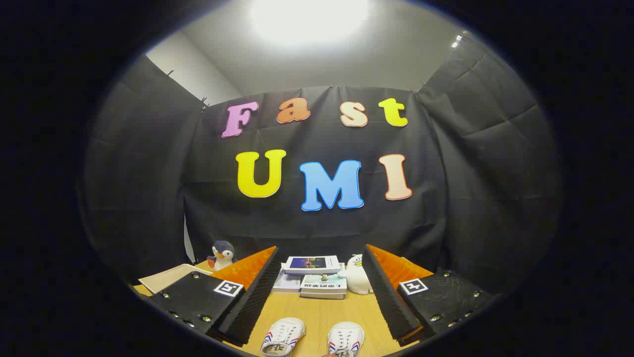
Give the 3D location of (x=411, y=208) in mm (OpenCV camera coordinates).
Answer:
(529, 156, 845)

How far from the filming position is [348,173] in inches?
36.72

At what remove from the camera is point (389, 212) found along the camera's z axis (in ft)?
2.849

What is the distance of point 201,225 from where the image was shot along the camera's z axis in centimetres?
88.5

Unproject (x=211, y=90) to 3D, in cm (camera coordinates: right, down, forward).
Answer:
(-132.5, -129.5, 127.0)

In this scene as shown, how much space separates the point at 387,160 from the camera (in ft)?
3.014

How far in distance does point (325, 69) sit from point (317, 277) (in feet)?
7.779

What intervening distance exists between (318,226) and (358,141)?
63.9 centimetres

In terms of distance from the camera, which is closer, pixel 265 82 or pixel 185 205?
pixel 185 205

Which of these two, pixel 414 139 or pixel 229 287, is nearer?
pixel 229 287

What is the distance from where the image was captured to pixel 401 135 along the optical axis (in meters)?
0.947

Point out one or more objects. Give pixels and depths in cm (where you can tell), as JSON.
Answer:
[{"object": "pale flat sheet", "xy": [171, 277]}, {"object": "penguin plush", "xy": [223, 255], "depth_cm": 52.6}, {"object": "white plush toy", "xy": [357, 273], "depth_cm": 48.7}]

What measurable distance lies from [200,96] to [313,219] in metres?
1.841

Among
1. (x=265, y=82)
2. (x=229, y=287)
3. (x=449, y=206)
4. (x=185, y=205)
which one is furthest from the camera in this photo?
(x=265, y=82)

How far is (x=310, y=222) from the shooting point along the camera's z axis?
90.3cm

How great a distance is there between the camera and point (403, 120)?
38.26 inches

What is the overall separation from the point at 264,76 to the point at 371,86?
5.145 ft

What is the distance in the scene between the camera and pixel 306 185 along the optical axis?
93.0cm
